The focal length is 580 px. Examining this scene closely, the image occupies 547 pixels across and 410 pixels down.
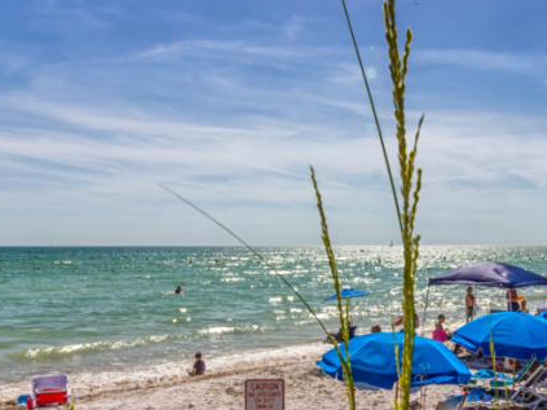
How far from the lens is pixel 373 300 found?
127 feet

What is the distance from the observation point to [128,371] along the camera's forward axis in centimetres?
1912

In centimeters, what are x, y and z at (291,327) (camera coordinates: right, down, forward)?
(110, 573, 2726)

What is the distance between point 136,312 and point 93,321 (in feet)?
11.6

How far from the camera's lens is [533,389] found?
9.21m

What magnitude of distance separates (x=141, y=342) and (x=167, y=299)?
585 inches

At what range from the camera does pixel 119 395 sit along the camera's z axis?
1547 cm

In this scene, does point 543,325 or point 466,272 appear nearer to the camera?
point 543,325

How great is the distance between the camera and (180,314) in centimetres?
3166

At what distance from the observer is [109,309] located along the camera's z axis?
33724mm

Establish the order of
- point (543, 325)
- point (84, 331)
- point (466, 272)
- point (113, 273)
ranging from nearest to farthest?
point (543, 325), point (466, 272), point (84, 331), point (113, 273)

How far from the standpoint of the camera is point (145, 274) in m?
61.8

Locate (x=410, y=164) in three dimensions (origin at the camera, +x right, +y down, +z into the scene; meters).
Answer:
(0.21, -0.06, 0.86)

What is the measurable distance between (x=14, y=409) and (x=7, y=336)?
10958 millimetres

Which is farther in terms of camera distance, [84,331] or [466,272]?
[84,331]

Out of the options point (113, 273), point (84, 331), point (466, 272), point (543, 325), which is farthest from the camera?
point (113, 273)

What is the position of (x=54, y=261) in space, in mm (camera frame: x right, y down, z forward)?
(-27187, 7717, 86286)

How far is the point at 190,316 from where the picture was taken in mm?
31340

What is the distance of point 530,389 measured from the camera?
9218 mm

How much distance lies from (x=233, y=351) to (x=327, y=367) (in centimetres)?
1330

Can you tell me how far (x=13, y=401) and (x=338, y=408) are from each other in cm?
802

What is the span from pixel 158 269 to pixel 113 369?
5160 cm

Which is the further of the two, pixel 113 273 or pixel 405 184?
pixel 113 273
